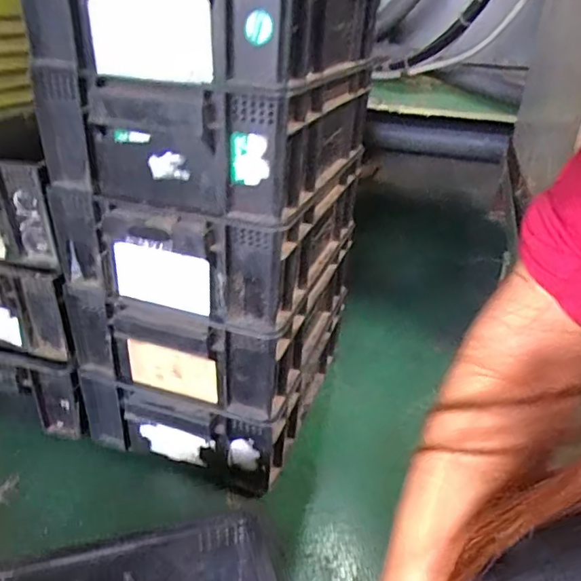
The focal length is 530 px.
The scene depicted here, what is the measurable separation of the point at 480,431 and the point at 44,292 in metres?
0.476

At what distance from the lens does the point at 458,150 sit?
184.9 centimetres

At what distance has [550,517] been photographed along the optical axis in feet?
0.612

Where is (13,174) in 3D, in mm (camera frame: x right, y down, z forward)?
(-271, -114, 520)

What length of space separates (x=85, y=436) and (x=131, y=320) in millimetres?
224

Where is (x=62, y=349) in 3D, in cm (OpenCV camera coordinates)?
(-26.7, 6.9, 61.9)

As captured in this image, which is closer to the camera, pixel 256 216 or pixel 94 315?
pixel 256 216

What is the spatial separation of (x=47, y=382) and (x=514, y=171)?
1166 millimetres

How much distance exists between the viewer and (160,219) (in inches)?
18.57

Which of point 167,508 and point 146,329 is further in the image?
point 167,508

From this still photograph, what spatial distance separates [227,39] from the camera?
425 mm

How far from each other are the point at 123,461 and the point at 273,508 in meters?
0.195

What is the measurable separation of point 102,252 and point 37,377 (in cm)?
21.1

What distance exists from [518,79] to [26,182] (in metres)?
1.562

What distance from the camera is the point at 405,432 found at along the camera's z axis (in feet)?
2.313

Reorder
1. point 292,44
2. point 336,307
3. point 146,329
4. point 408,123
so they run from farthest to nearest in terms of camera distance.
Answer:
1. point 408,123
2. point 336,307
3. point 146,329
4. point 292,44

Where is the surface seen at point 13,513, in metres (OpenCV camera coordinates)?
(-0.306, 0.247, 0.587)

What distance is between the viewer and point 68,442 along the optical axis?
660 millimetres

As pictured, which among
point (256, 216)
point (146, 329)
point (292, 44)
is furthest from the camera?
point (146, 329)

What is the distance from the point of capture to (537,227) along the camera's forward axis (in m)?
0.266

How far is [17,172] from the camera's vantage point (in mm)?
518

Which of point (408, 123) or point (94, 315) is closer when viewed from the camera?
point (94, 315)

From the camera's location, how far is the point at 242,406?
1.821 ft
